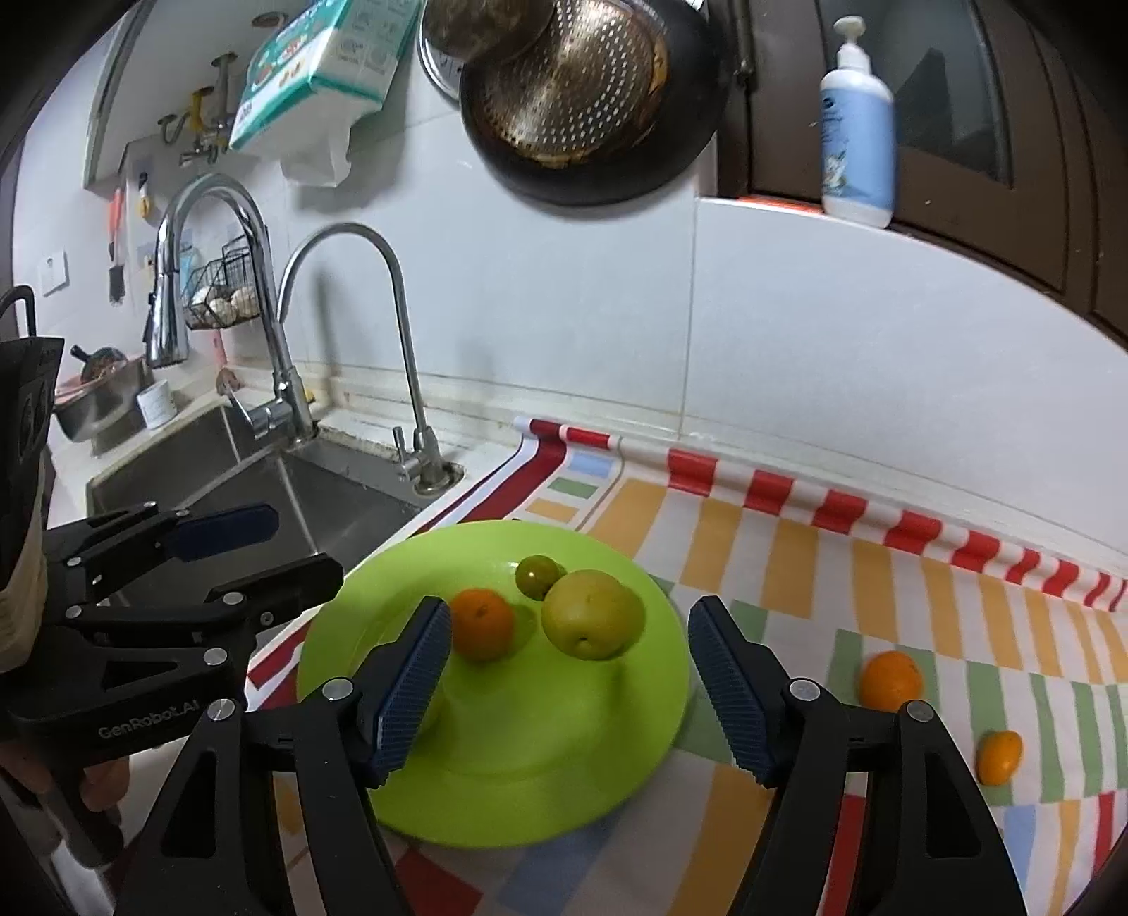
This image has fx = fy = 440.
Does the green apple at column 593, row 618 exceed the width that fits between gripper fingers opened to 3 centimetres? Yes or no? yes
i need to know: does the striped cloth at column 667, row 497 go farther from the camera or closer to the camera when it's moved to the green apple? closer
